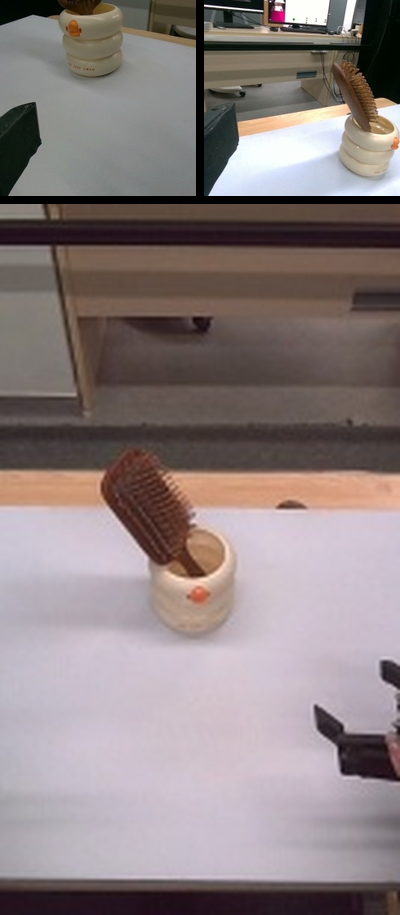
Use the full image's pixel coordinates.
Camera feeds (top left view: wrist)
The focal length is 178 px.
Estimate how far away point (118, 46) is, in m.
0.291
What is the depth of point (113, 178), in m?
0.171
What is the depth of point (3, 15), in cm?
86.7
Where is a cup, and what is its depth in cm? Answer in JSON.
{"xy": [92, 38], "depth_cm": 26.1}
